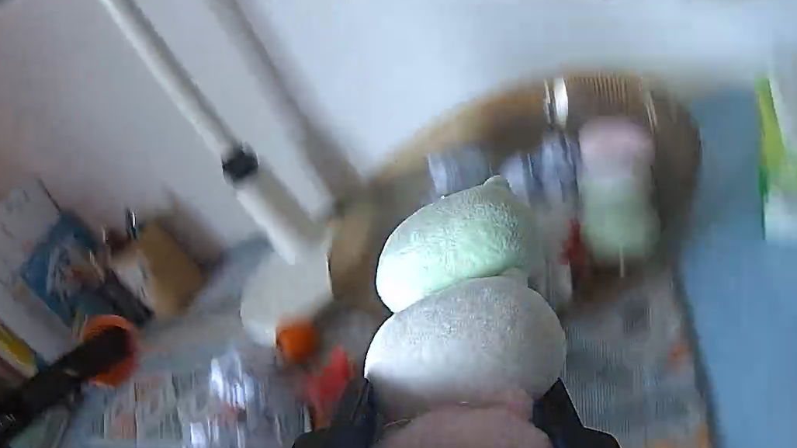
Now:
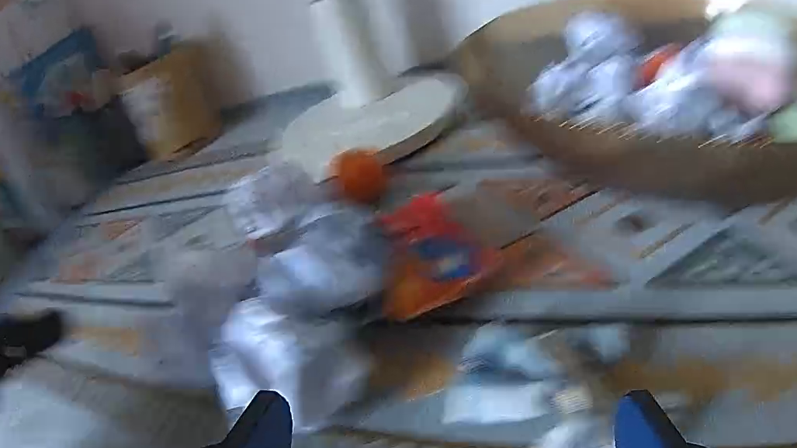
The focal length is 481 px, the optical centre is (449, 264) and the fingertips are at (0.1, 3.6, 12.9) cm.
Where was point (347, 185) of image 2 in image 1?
[286, 351]
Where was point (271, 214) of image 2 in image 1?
[234, 388]
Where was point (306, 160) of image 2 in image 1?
[259, 324]
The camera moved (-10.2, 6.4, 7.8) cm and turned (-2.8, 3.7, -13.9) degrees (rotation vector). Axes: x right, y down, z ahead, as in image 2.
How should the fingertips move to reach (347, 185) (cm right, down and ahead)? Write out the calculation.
In image 1: (286, 351)
Lens distortion: too large to triangulate
Depth by eye ≈ 28.2 cm
Right of the camera ≈ -6.2 cm
Down from the camera ≈ -4.7 cm
Offset = (right, down, depth) − fingertips = (-6.2, -4.7, 28.2) − (0.1, 3.6, 12.9) = (-6.3, -8.3, 15.3) cm
Would the fingertips close on that exact spot? no
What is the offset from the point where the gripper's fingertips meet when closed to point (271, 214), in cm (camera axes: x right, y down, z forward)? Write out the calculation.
In image 1: (234, 388)
Lens distortion: too large to triangulate
Depth by eye ≈ 25.1 cm
Right of the camera ≈ -9.8 cm
Down from the camera ≈ -2.8 cm
Offset = (right, down, depth) − fingertips = (-9.8, -2.8, 25.1) − (0.1, 3.6, 12.9) = (-9.9, -6.4, 12.2) cm
Would the fingertips close on that exact spot? no
